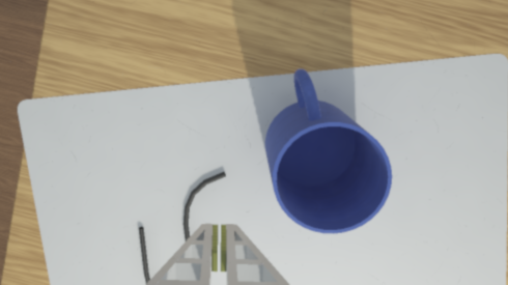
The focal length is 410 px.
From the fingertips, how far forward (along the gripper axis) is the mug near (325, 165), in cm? about 22.4 centimeters
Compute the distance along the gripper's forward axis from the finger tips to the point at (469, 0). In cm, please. about 22.4 centimeters
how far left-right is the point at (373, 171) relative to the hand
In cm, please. right 12.5 centimeters
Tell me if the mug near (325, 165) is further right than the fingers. yes
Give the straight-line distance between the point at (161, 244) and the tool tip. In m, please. about 0.280 meters
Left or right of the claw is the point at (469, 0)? right
